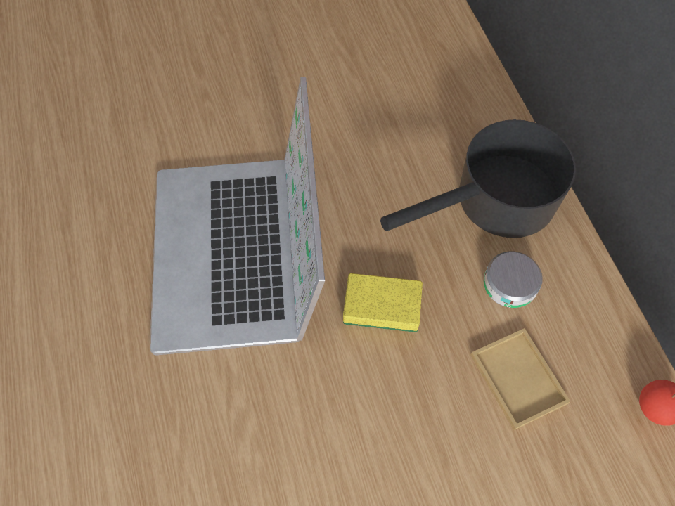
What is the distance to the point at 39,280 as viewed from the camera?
1.066m

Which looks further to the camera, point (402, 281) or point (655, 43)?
point (655, 43)

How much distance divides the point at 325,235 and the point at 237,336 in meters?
0.222

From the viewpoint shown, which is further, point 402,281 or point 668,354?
point 668,354

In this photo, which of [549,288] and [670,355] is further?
[670,355]

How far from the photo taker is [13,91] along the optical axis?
1.250 m

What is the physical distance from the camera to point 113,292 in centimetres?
105.5

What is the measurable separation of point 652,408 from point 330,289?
0.489 m

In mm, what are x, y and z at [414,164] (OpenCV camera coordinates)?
(134, -153, 1163)

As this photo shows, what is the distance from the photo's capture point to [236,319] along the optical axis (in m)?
1.017

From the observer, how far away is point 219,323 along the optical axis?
39.94 inches

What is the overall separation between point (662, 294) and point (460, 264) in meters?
0.764

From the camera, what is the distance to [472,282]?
105.6cm

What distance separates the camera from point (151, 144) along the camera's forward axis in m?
1.189

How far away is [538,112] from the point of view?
1930 mm

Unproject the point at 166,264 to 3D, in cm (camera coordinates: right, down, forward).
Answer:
(-27.1, 1.8, 106.3)

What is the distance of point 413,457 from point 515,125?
0.553 metres
